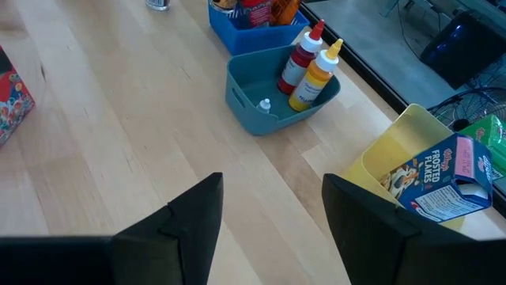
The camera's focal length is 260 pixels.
**Question:** Looking at the picture, what's the actual width of the yellow squeeze bottle seen at <319, 74>? In cm, please. Answer in a sentence.
**Answer:** The span of the yellow squeeze bottle seen at <319, 74> from edge to edge is 3.2 cm.

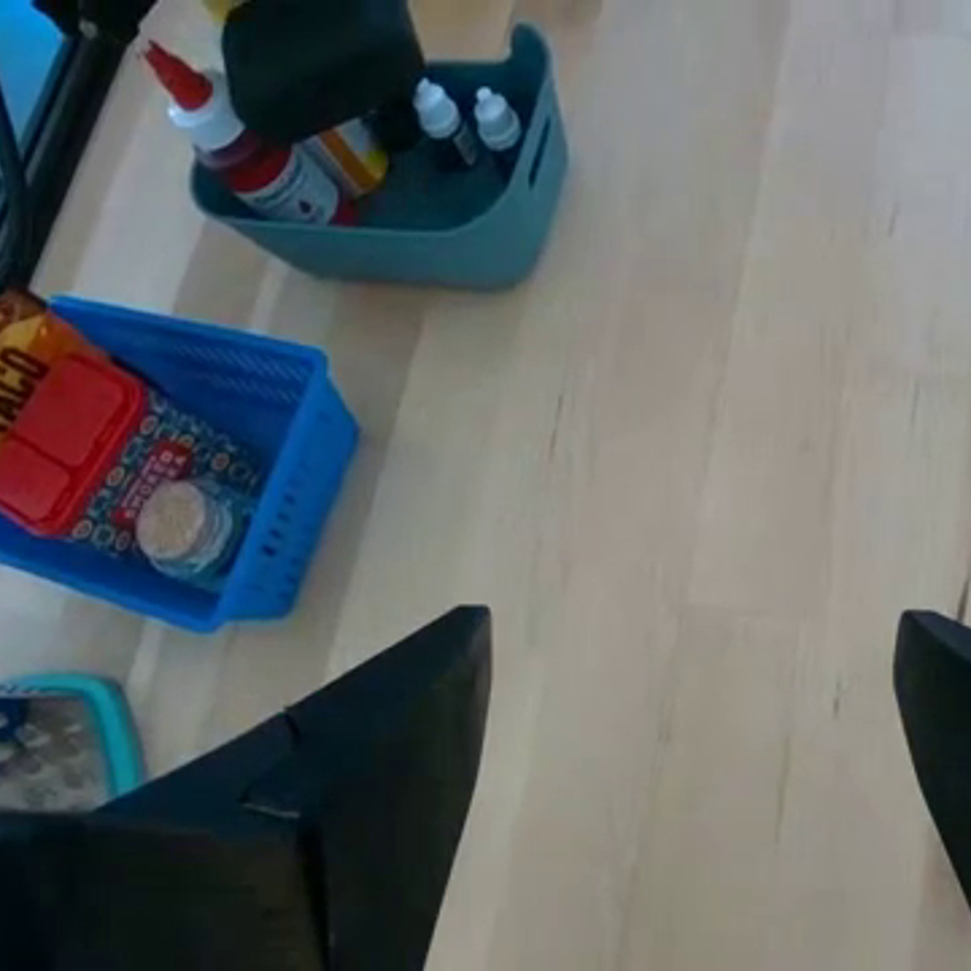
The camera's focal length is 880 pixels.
**Question:** Looking at the picture, what's the actual width of the small jar seen at <190, 527>? In cm, please. Answer in a sentence.
**Answer:** The span of the small jar seen at <190, 527> from edge to edge is 3.7 cm.

